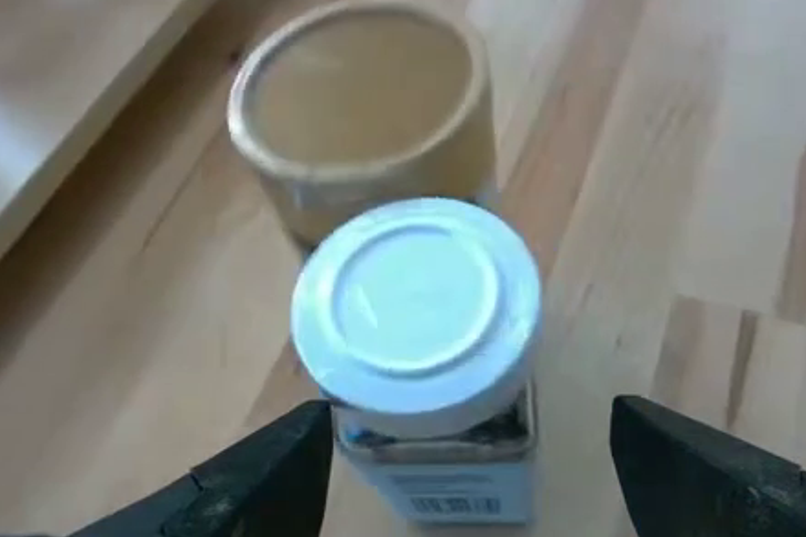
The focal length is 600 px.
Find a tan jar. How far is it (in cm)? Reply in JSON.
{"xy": [354, 107], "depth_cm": 14.2}
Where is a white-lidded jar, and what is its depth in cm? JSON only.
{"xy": [416, 317], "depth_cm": 10.4}
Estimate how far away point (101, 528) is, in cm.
6.2
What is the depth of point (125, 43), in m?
0.273
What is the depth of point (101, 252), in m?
0.276
